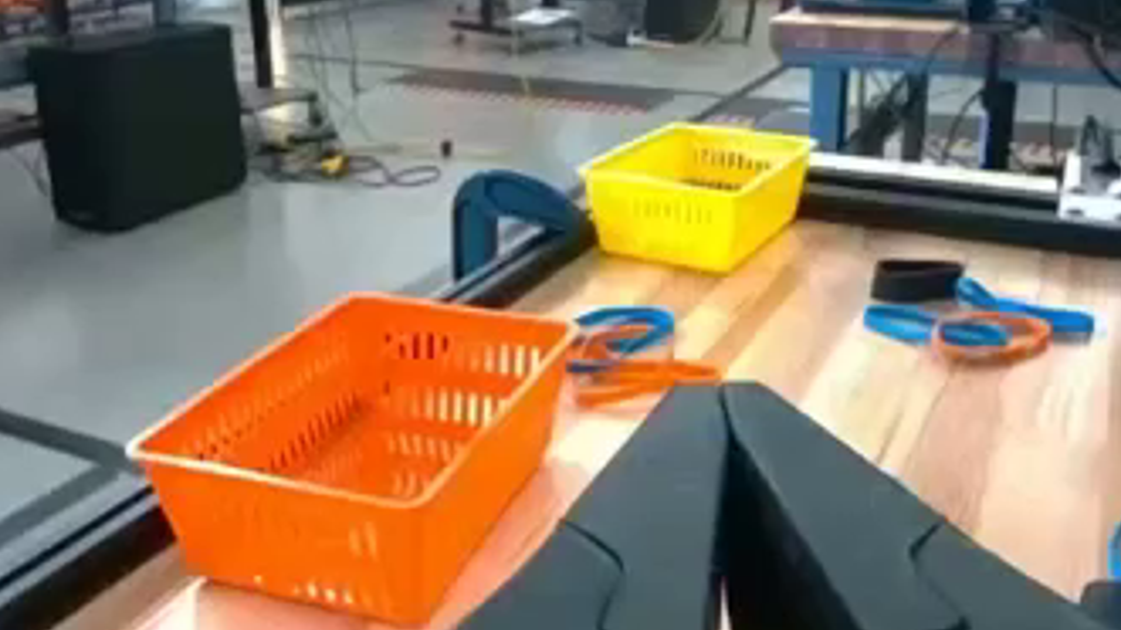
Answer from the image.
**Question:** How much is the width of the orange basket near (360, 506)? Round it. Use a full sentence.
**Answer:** The real-world width of the orange basket near (360, 506) is close to 13cm.

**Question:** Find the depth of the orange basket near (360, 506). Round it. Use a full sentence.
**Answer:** The orange basket near (360, 506) is at a depth of 35cm.

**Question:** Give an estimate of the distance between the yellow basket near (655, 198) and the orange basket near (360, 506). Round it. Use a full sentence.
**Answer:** The real-world distance between the yellow basket near (655, 198) and the orange basket near (360, 506) is approximately 36cm.

